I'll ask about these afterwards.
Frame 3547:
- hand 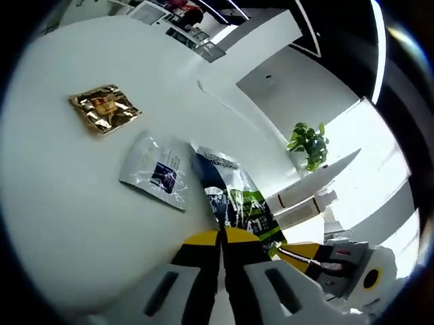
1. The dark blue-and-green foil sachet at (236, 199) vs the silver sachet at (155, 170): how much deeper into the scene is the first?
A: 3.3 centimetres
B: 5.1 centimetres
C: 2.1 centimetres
A
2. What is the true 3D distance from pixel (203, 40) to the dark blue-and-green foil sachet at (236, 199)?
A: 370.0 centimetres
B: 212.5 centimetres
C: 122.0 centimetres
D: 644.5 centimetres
A
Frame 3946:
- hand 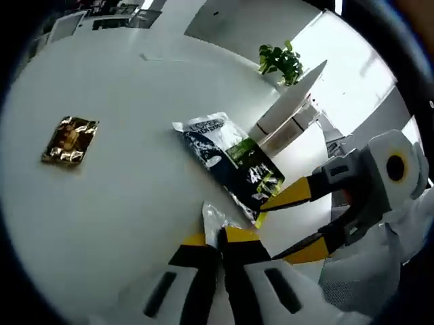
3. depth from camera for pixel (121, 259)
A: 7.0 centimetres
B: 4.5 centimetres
A
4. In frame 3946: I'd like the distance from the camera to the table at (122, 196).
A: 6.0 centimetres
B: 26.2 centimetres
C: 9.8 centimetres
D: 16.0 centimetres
C
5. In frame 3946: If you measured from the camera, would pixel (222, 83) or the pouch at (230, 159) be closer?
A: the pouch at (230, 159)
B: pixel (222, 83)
A
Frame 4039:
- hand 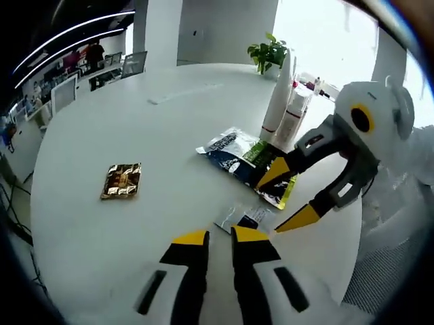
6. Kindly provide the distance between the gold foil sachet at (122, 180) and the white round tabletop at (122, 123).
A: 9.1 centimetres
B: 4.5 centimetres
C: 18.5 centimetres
C
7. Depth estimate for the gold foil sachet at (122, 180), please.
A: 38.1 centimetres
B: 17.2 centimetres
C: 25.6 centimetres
B
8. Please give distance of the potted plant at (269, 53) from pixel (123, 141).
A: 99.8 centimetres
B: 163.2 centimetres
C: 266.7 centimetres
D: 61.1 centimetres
A
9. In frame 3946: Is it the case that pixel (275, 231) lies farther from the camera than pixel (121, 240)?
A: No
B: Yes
B
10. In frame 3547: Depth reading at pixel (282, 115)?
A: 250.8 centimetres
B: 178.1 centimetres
A
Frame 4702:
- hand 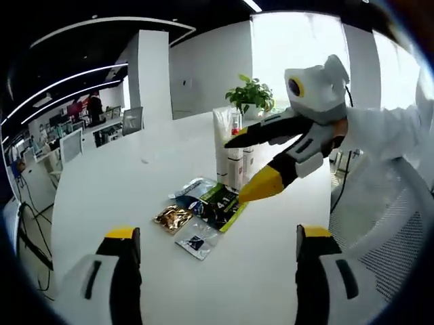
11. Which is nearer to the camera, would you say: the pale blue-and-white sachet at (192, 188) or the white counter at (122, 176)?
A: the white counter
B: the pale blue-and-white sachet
B
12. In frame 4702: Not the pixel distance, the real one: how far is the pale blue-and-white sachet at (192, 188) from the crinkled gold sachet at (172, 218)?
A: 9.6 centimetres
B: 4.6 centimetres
A
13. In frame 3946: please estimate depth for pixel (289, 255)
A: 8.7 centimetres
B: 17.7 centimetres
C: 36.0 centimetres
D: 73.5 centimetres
A
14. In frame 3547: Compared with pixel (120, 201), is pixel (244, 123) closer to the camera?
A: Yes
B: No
B
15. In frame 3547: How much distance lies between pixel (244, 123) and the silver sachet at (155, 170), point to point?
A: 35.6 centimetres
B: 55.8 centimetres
A
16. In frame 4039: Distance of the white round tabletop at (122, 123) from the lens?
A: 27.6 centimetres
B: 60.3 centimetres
A
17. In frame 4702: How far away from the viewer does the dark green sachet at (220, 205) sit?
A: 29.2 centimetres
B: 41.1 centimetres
A
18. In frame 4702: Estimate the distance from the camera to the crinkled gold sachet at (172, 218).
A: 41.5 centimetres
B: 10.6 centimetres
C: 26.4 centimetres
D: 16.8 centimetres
C
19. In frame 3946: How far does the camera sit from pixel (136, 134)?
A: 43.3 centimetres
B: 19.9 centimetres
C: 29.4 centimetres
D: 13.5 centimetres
D
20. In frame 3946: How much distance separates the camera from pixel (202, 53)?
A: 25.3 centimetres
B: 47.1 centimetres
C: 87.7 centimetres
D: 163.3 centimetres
B
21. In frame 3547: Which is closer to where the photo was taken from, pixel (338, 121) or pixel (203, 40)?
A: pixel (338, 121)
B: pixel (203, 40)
A
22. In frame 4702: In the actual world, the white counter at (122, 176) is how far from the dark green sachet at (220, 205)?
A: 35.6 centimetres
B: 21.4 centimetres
A
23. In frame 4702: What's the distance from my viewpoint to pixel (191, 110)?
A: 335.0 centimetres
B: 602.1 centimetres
A
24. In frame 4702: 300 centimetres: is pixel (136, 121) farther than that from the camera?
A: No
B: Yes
A
